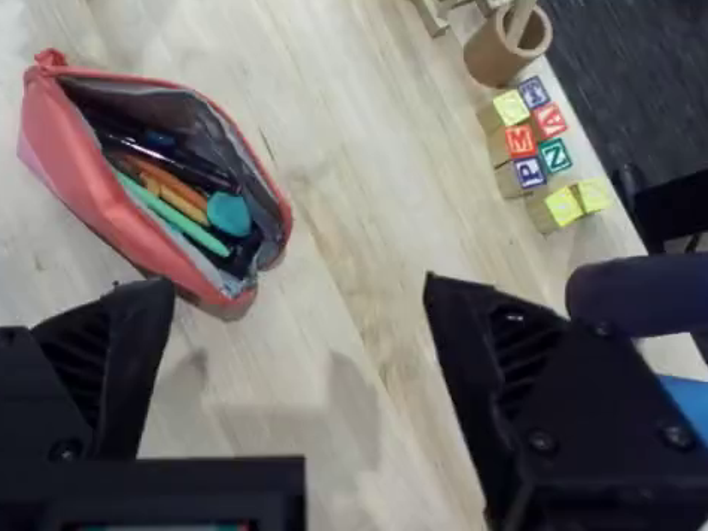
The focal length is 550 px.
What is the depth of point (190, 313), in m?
0.445
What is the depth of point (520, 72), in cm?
54.2
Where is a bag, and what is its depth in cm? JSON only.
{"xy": [60, 140], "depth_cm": 36.9}
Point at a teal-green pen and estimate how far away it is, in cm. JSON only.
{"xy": [136, 190], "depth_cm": 41.1}
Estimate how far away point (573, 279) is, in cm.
52.2
